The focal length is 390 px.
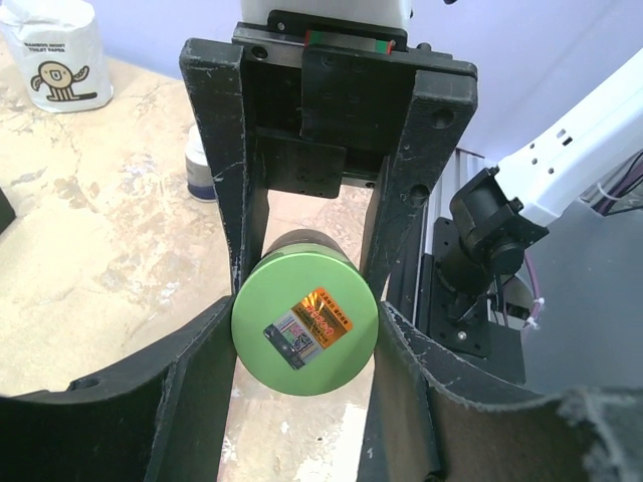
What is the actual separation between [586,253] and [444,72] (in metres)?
0.56

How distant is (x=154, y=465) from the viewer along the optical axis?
0.07 m

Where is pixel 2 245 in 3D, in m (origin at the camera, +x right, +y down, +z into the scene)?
(-0.329, 0.001, 0.392)

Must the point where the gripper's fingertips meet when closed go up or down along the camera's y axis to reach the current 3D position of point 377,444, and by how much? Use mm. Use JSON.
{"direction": "down", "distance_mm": 157}

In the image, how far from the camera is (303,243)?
5.61 inches

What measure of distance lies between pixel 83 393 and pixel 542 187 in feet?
1.18

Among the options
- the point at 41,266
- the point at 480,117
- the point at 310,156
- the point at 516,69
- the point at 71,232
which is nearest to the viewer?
the point at 310,156

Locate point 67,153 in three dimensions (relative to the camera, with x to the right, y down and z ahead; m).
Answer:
(-0.329, -0.115, 0.489)

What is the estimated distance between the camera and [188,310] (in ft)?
1.29

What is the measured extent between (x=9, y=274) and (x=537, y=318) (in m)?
0.58

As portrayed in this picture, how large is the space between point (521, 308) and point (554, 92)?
1.099 feet

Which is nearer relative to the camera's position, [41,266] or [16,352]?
[16,352]

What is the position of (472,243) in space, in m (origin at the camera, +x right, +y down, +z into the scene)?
(0.141, -0.001, 0.381)

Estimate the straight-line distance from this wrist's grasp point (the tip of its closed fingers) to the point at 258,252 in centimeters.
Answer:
5.8

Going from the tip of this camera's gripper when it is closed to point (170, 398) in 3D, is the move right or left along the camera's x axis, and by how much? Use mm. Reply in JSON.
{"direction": "left", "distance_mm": 23}

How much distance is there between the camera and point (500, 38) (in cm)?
54.2

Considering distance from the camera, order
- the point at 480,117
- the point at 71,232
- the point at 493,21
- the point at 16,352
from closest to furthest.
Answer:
the point at 16,352
the point at 71,232
the point at 493,21
the point at 480,117

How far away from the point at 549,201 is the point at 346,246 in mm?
233

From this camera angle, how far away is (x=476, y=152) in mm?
678

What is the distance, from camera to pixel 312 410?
0.36 metres

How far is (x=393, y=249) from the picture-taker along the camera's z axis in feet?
0.54

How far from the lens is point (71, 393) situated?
0.212 feet

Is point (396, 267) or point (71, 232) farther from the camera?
point (396, 267)

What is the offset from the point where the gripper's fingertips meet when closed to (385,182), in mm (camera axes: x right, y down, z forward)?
(31, -49, 9)

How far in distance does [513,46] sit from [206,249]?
19.73 inches

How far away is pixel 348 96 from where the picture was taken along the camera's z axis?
0.478 feet

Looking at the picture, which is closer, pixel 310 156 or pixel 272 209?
pixel 310 156
